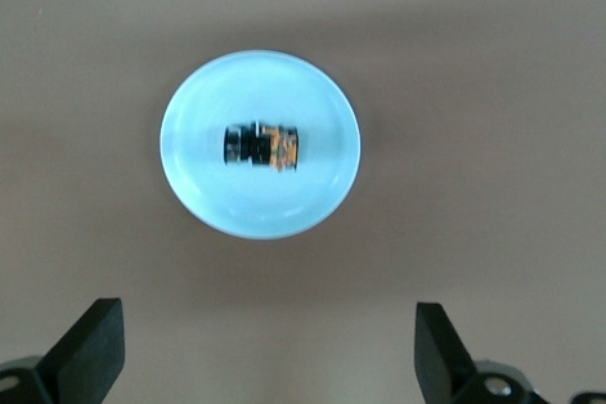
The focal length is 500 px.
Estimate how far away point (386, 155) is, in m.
0.488
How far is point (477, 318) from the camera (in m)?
0.555
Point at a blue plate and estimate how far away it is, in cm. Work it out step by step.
Pixel: (247, 201)
Endpoints: (161, 144), (359, 144)
Apparent size = 359 − 161 = 198 px
Physical size ≈ 18.4 cm
Distance = focal length × physical size ÷ apparent size = 500 × 18.4 ÷ 198 = 46.5 cm
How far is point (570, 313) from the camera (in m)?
0.557
